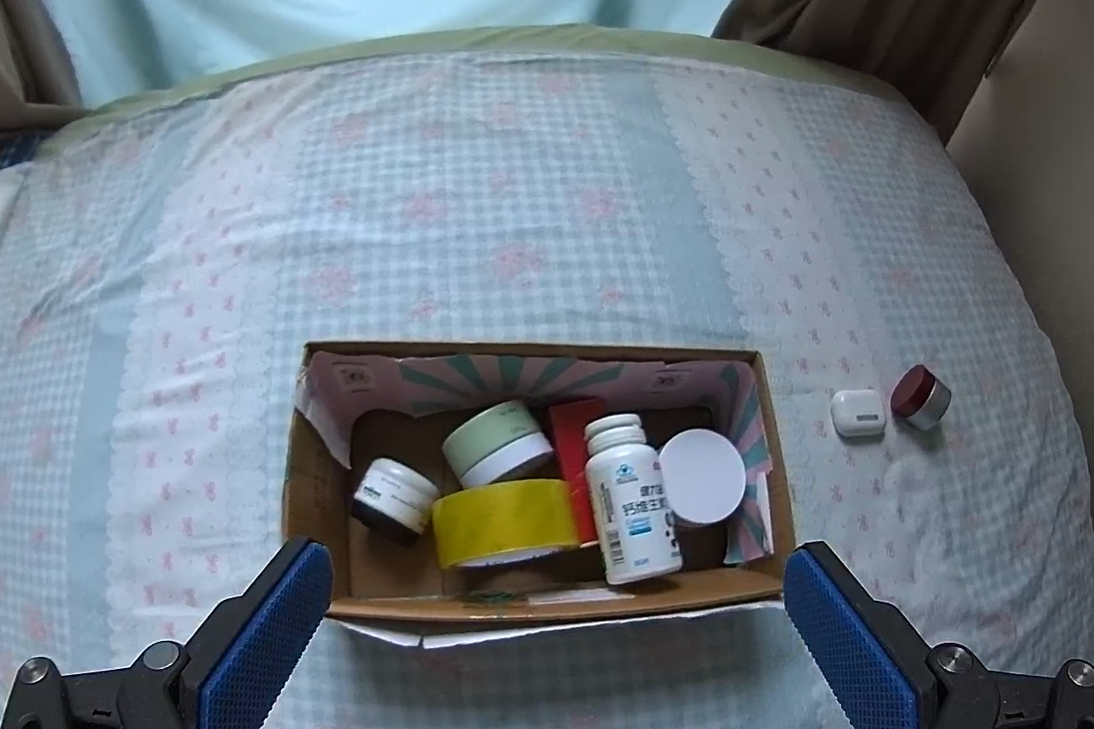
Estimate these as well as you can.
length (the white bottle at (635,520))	0.11 m
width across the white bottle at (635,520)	0.05 m
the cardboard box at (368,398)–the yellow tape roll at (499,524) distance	0.16 m
